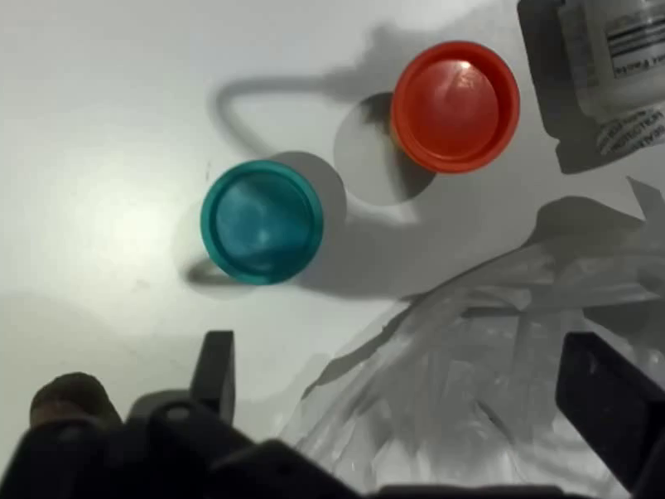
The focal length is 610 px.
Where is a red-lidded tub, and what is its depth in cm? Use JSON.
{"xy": [455, 107], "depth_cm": 24.8}
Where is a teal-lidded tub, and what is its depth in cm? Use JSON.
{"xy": [262, 222], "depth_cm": 25.2}
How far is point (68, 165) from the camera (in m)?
0.30
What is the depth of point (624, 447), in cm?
13.0
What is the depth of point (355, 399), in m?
0.30
